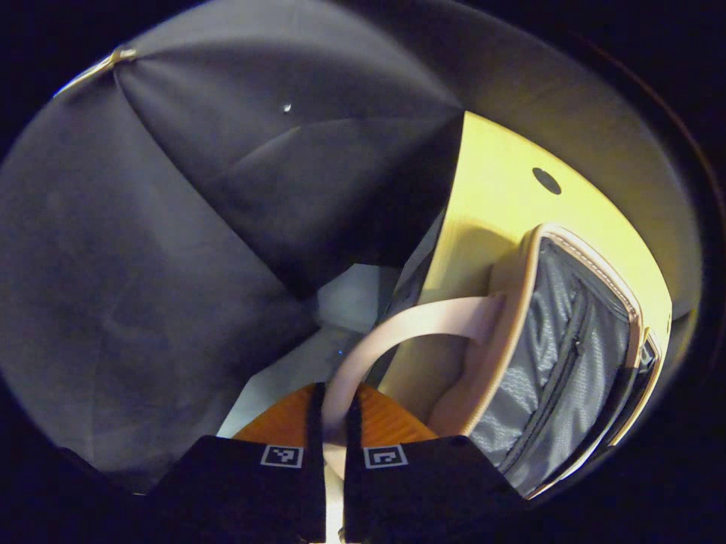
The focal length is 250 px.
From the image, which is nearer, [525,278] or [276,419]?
[276,419]

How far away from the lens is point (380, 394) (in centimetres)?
11.9

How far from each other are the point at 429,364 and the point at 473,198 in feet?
0.66

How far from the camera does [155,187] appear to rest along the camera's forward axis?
0.577 ft

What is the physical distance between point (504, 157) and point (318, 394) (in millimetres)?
397

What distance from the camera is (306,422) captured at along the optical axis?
0.09 meters

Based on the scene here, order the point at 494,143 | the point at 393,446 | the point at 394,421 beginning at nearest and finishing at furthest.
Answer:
the point at 393,446 → the point at 394,421 → the point at 494,143

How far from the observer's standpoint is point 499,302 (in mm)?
136

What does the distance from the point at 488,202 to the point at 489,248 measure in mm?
67

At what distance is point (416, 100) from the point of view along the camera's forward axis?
0.30 meters

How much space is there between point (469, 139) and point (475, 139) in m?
0.01

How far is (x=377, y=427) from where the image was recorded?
85 millimetres

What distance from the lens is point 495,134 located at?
302 mm

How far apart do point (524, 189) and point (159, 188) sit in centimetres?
45.3

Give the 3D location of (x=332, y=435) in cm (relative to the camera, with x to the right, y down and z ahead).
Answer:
(-1.3, 8.8, 9.1)

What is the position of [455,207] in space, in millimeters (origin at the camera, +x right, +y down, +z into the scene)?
(98, -76, 236)

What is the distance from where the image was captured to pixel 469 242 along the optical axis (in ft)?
0.73

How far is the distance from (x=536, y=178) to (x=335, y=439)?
1.391 feet

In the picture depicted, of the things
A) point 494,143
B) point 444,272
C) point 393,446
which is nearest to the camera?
point 393,446

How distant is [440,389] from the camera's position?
163 mm

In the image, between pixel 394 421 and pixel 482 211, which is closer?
pixel 394 421

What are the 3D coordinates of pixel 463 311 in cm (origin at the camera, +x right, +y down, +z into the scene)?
(5.9, 2.6, 13.3)
